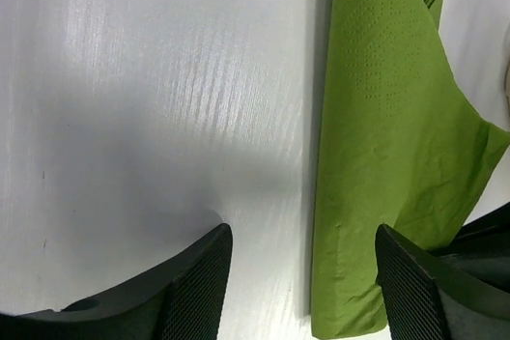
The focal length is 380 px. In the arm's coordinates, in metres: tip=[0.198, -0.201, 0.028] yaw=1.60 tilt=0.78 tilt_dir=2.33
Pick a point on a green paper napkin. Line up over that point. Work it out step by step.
Green paper napkin: pixel (409, 159)
Going straight down, the gripper lands at: (274, 216)
Error right in the picture ≈ 0.062 m
Error up in the picture ≈ 0.019 m
Picture right, in the arm's axes = (cos(yaw), sin(yaw)) = (cos(1.60), sin(1.60)) = (-0.029, 1.000)
Picture up, in the arm's axes = (-sin(yaw), cos(yaw)) = (-1.000, -0.029)
Move = error right * picture right + error up * picture up = 0.062 * (-0.029, 1.000) + 0.019 * (-1.000, -0.029) = (-0.021, 0.061) m
Goal = tip + move = (0.198, -0.201) + (-0.021, 0.061) = (0.177, -0.140) m
Length of the move = sqrt((-0.021)^2 + 0.061^2) = 0.065 m
Lined up before moving (within 0.02 m)? 0.065 >= 0.02, so no
